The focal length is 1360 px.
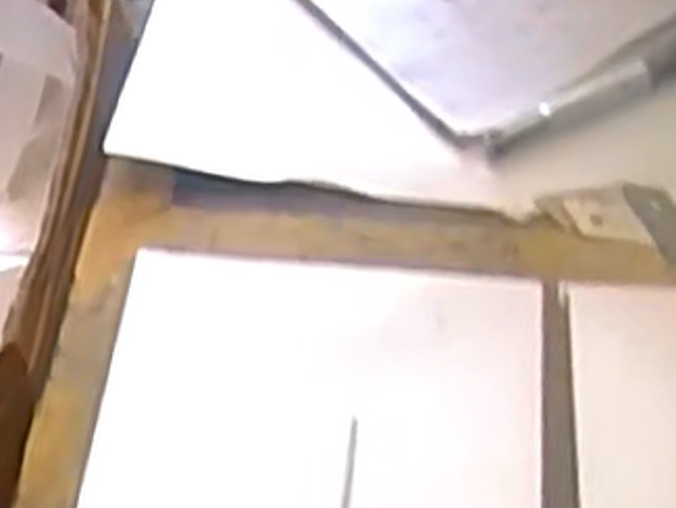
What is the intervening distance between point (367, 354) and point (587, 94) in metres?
0.169

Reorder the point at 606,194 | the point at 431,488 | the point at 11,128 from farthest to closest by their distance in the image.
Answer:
the point at 11,128 > the point at 606,194 > the point at 431,488

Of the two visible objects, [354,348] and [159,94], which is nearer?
[354,348]

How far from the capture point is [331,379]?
0.487 meters

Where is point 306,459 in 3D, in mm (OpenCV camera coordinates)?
(-11, 71, 482)

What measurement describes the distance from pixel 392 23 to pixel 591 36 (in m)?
0.090

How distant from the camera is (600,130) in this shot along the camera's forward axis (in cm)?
56.6

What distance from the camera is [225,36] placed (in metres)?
0.589

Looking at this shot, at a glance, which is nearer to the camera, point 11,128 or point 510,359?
point 510,359

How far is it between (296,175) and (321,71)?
58 mm

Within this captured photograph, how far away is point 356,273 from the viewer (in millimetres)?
518

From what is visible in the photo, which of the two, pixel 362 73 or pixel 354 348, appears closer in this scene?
pixel 354 348

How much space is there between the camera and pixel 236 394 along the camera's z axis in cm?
49.1

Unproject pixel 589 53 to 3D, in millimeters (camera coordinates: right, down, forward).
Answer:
(111, -89, 595)

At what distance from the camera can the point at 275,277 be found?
1.693 feet

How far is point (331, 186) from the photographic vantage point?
0.552 m

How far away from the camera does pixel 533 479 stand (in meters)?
0.466

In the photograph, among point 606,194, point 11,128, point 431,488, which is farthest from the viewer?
point 11,128

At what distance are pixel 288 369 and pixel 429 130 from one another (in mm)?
133

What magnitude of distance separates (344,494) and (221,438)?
4.7 cm

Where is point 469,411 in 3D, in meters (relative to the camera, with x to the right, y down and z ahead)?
(0.046, 0.054, 0.479)

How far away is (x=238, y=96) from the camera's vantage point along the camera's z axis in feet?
1.855

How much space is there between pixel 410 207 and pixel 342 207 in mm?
27
